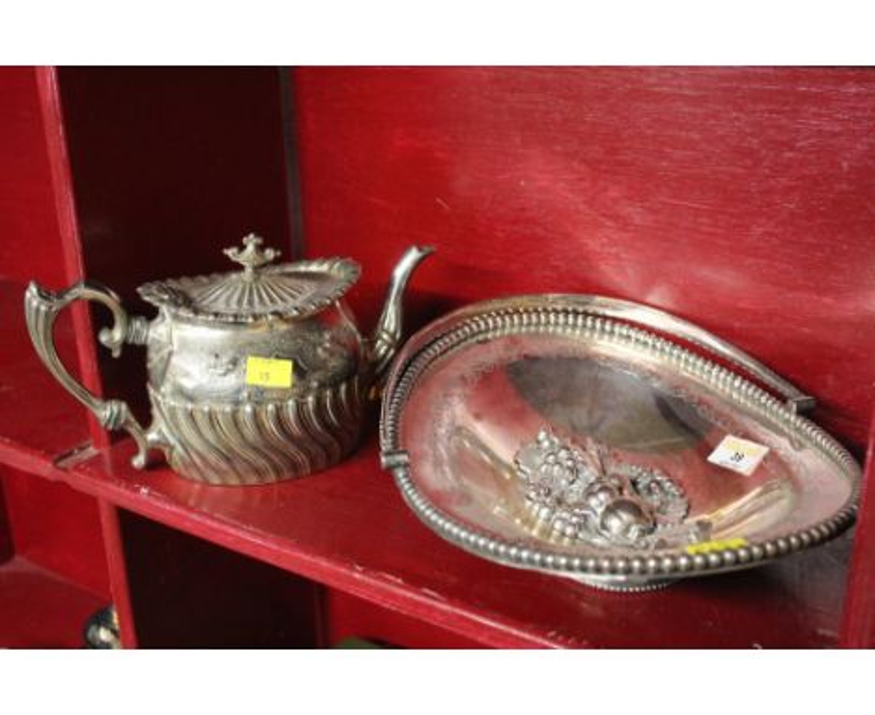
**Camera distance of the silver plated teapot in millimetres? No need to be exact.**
876 mm.

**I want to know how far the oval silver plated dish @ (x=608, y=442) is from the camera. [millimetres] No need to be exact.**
899 mm.

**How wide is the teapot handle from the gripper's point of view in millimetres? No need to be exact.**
64 mm.

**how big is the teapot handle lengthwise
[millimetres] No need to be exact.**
125 mm.

